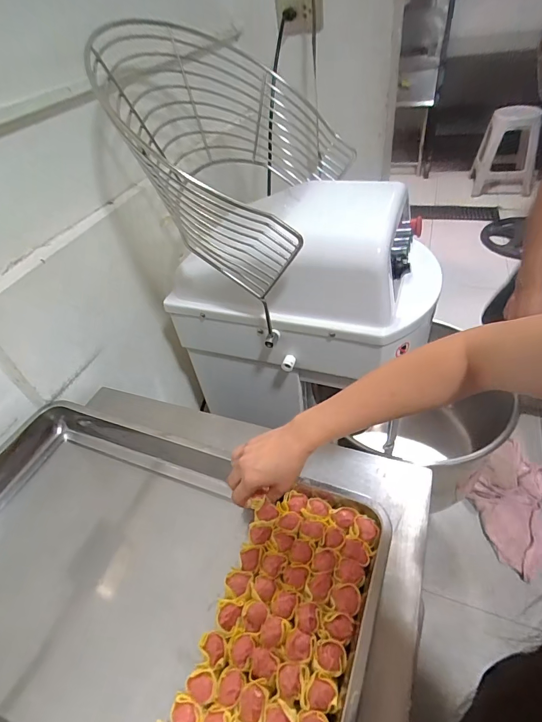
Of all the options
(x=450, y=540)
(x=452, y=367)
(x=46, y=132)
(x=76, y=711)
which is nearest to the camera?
(x=452, y=367)

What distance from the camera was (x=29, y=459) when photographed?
2.053 feet

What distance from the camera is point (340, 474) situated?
1.843 ft

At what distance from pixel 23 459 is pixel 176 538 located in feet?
0.965

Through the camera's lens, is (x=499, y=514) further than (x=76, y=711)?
Yes

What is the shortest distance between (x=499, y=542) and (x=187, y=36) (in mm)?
1515

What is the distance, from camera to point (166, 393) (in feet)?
3.031

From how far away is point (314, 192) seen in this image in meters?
0.816

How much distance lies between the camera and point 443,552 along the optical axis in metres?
1.167

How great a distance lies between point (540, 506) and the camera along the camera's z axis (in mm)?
1210

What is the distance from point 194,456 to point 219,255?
12.46 inches

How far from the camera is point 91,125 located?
2.053 ft

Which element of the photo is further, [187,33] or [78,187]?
[187,33]

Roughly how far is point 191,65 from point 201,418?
2.180 ft

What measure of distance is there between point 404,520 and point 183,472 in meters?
0.321

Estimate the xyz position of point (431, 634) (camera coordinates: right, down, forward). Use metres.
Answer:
(0.439, 0.748, 1.047)

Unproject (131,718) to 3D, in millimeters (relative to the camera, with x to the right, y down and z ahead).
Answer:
(-144, 371, 398)

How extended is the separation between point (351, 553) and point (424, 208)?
2.477 metres

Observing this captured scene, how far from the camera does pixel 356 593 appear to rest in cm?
42.4

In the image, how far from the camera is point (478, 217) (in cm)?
234.2

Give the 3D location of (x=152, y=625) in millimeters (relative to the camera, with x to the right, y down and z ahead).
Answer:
(-145, 323, 468)

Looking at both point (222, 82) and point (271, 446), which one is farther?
point (222, 82)

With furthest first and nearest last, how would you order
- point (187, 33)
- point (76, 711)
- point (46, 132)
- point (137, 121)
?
point (187, 33), point (137, 121), point (46, 132), point (76, 711)
